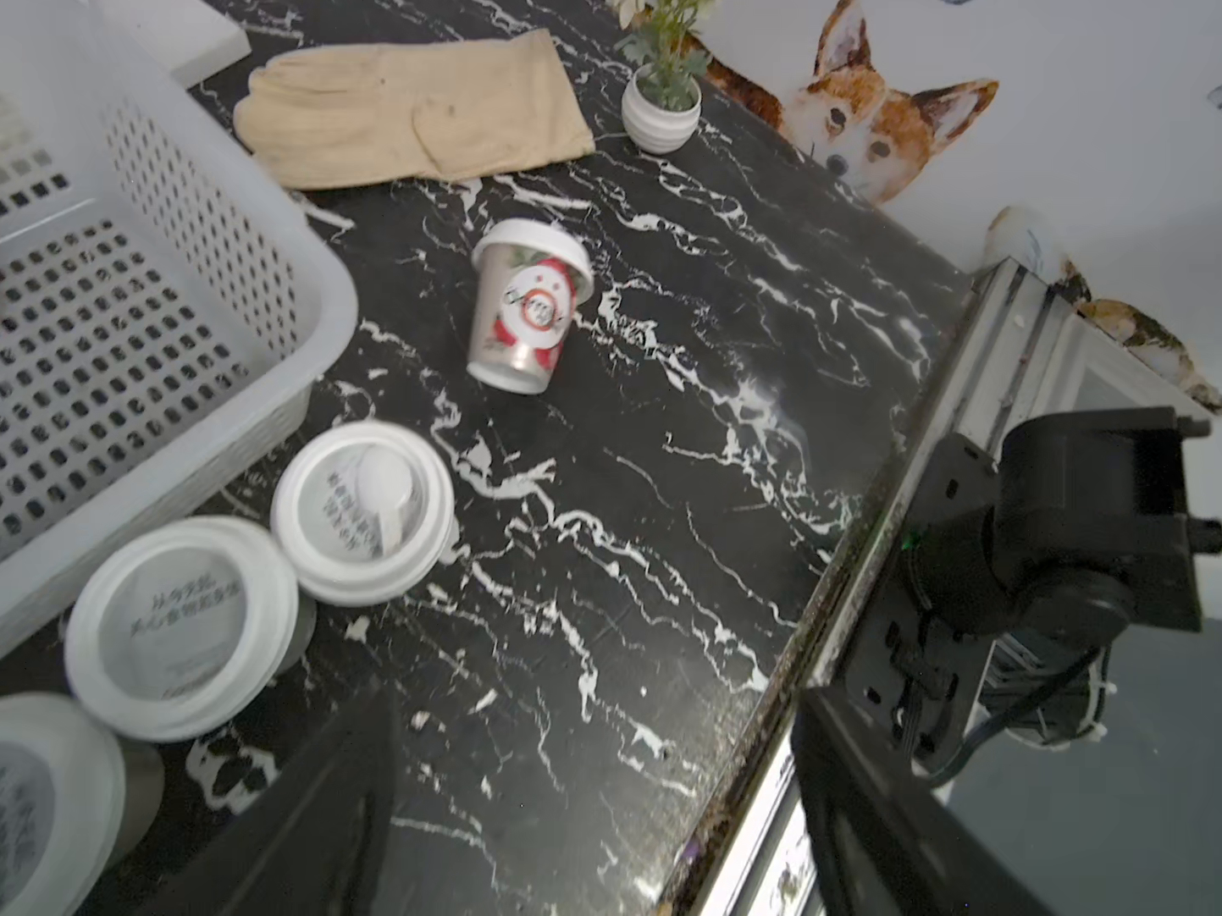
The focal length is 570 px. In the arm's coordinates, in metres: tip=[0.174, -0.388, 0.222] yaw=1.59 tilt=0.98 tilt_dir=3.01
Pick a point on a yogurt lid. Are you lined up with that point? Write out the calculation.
Yogurt lid: pixel (180, 628)
Going straight down, the gripper lands at: (505, 719)
Offset right in the picture ≈ -0.124 m
Offset up in the picture ≈ 0.027 m
Picture right, in the arm's axes = (cos(yaw), sin(yaw)) = (cos(1.59), sin(1.59)) = (-0.019, 1.000)
Picture up, in the arm's axes = (-sin(yaw), cos(yaw)) = (-1.000, -0.019)
Move = offset right × picture right + offset up × picture up = -0.124 × (-0.019, 1.000) + 0.027 × (-1.000, -0.019) = (-0.025, -0.125) m
Target = tip + move = (0.174, -0.388) + (-0.025, -0.125) = (0.149, -0.513) m
Distance to move = √((-0.025)² + (-0.125)²) = 0.127 m
Lined up (within 0.02 m)? 0.127 ≥ 0.02, so no
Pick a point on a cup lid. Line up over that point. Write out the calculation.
Cup lid: pixel (361, 519)
Going straight down, the gripper lands at: (505, 719)
Offset right in the picture ≈ -0.070 m
Offset up in the picture ≈ 0.068 m
Picture right, in the arm's axes = (cos(yaw), sin(yaw)) = (cos(1.59), sin(1.59)) = (-0.019, 1.000)
Picture up, in the arm's axes = (-sin(yaw), cos(yaw)) = (-1.000, -0.019)
Move = offset right × picture right + offset up × picture up = -0.070 × (-0.019, 1.000) + 0.068 × (-1.000, -0.019) = (-0.067, -0.071) m
Target = tip + move = (0.174, -0.388) + (-0.067, -0.071) = (0.107, -0.459) m
Distance to move = √((-0.067)² + (-0.071)²) = 0.098 m
Lined up to begin with (within 0.02 m)? 0.098 ≥ 0.02, so no
